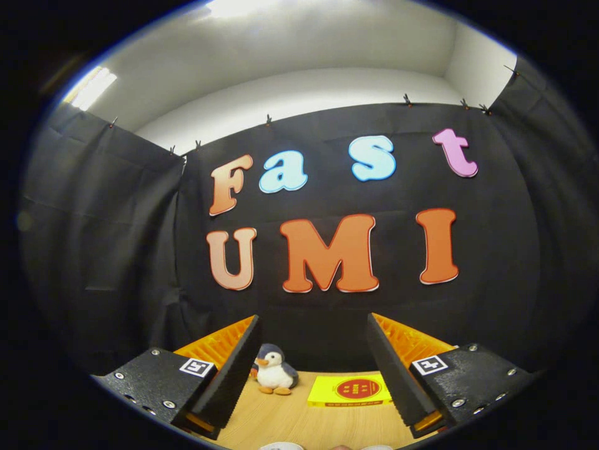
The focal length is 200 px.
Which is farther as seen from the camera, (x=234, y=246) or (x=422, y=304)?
(x=234, y=246)

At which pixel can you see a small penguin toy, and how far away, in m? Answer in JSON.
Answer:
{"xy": [274, 369], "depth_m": 0.482}

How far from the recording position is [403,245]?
654mm

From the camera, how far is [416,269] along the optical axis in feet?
2.032

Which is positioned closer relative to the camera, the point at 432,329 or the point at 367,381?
the point at 367,381

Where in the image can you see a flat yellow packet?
[352, 390]

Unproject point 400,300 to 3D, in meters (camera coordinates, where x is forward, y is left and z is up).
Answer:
(0.612, -0.355, -0.306)

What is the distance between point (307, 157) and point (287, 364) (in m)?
0.934

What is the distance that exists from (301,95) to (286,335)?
1.768m

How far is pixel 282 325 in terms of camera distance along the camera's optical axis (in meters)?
0.746

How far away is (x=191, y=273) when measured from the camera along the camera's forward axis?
3.296 ft

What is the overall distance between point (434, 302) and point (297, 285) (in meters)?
0.527

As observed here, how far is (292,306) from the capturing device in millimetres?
750

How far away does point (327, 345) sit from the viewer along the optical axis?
0.656m

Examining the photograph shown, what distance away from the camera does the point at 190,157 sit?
123.6cm

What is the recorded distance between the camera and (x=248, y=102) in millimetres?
1419

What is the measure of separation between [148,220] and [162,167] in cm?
45.4

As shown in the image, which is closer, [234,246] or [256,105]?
[234,246]

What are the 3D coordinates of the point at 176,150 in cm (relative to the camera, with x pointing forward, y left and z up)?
(148.2, 111.5, 77.2)
